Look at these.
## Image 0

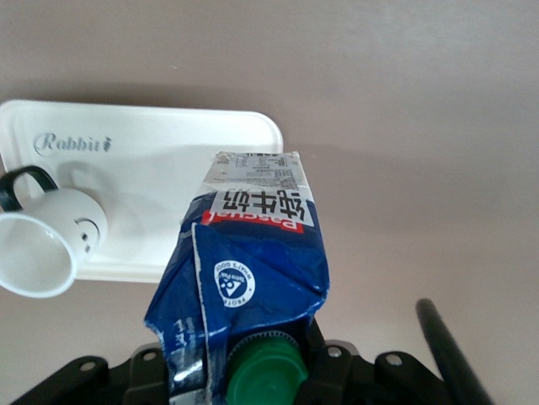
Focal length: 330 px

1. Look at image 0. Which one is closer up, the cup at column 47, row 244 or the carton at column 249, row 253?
the carton
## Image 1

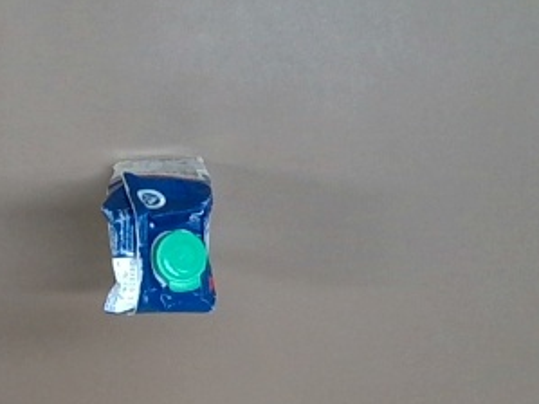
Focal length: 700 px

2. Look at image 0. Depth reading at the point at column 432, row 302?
0.448 m
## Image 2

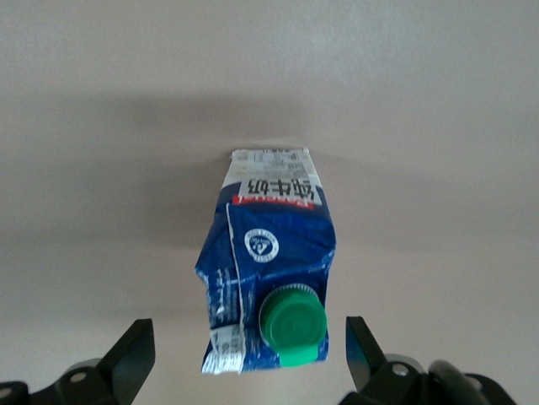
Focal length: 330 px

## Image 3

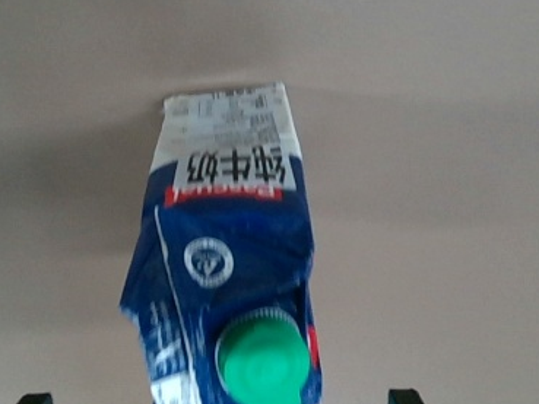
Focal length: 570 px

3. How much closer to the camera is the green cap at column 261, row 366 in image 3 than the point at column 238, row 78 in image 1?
0.402 m
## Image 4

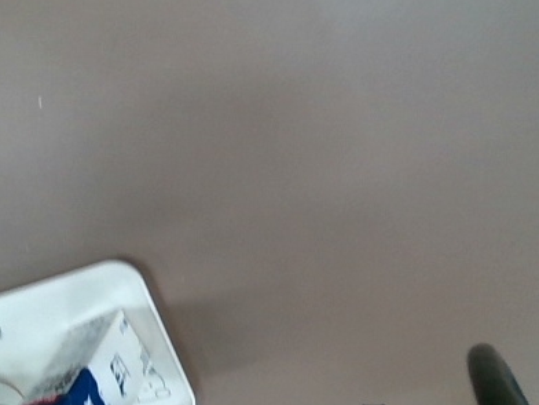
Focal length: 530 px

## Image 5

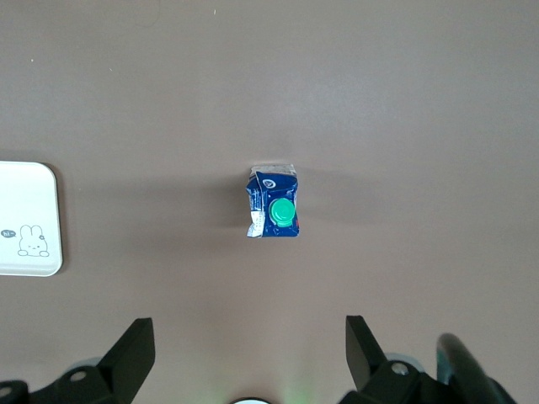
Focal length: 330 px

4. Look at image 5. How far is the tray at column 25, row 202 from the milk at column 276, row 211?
0.505 m
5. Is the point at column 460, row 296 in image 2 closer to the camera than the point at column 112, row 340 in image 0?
yes
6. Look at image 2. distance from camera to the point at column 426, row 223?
0.350 m
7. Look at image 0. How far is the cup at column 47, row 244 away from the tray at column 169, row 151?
0.170 m
